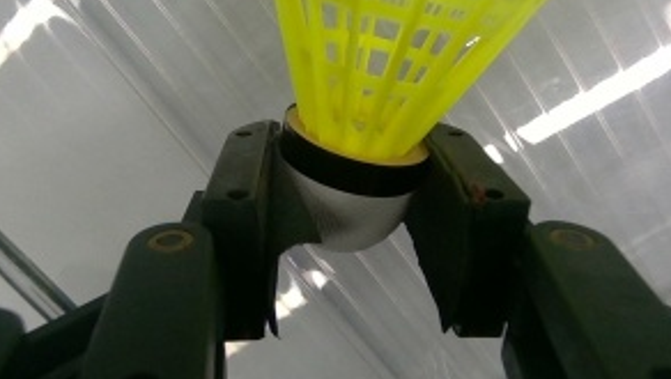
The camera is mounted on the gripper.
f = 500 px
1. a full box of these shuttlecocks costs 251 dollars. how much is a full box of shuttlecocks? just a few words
251 dollars
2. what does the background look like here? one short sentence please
it's a shiny grey surface with streaks of bright light and thin lines across it.
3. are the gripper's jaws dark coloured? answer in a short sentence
yes, the jaws are dark.
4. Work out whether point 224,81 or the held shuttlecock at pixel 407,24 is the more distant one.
point 224,81
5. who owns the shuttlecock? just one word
unknown
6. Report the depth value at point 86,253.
14.6 cm
